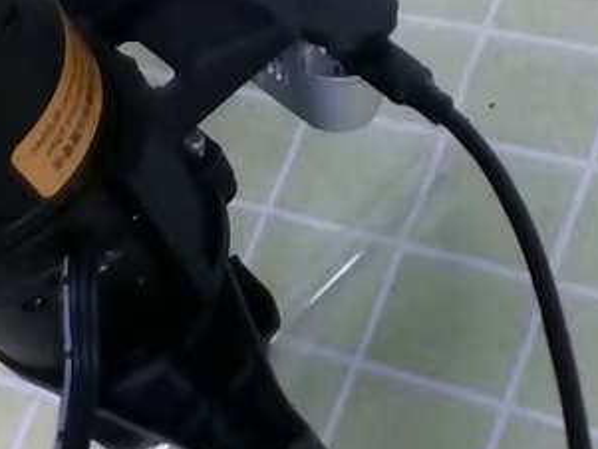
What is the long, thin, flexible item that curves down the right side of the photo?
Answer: A black cable
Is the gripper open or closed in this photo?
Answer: It cannot be determined clearly from this view.
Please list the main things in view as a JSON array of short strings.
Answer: ["black robot hardware", "orange label", "black cable", "silver-grey rounded part", "transparent object with a bright highlight", "pale green tiled surface"]
What distance is the point at 519,412 from the camera at?
Answer: ~33.8 cm
Now find how far the faint test tube at 322,293 is from the point at 179,217.
Answer: ~13.6 cm
Is the faint test tube at 322,293 less than 80 cm away from where the picture was taken? True or false?
Answer: true
Along the viewing direction, how far away is the point at 527,400?
Answer: ~33.8 cm
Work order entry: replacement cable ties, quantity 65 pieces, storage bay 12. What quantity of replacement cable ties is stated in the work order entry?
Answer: 65 pieces
